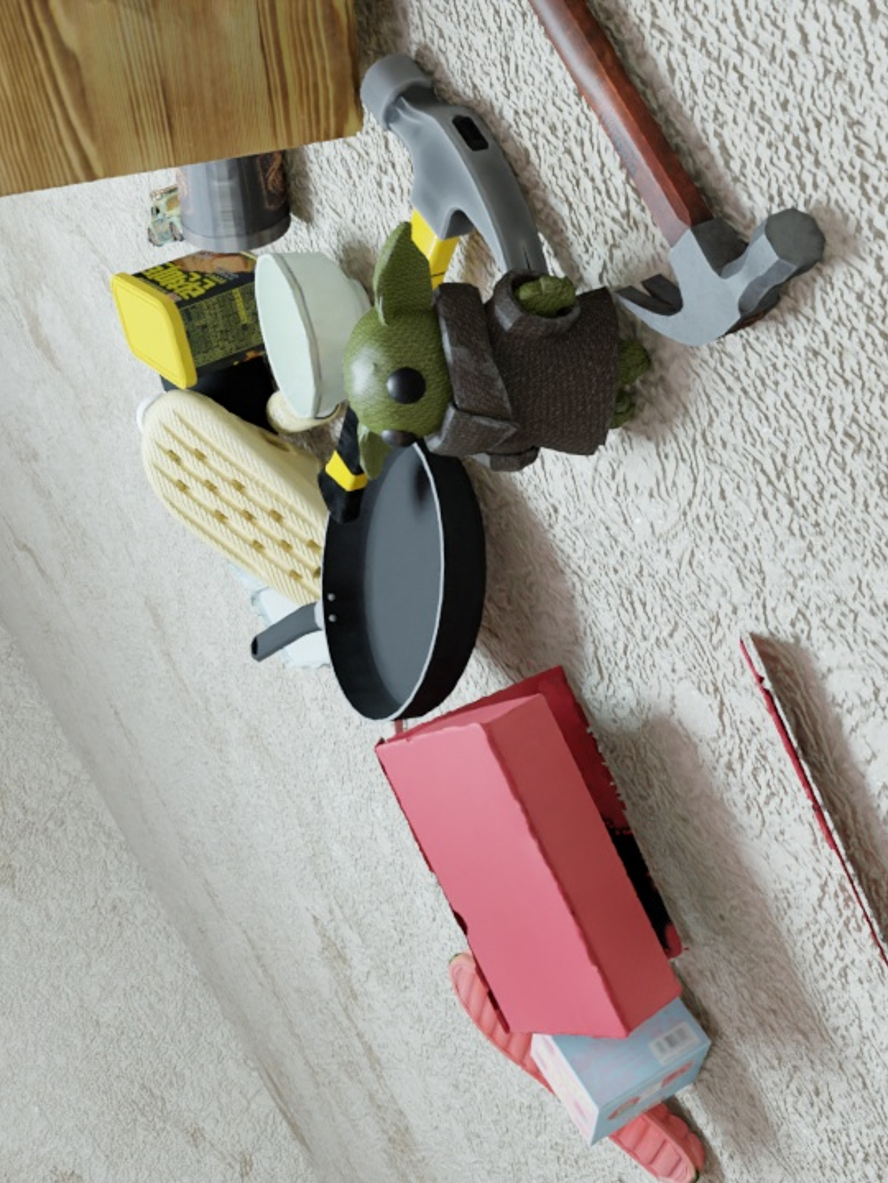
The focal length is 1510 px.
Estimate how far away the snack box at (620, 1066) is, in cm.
104.4
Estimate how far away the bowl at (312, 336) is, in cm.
104.3
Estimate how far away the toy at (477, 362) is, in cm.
77.8
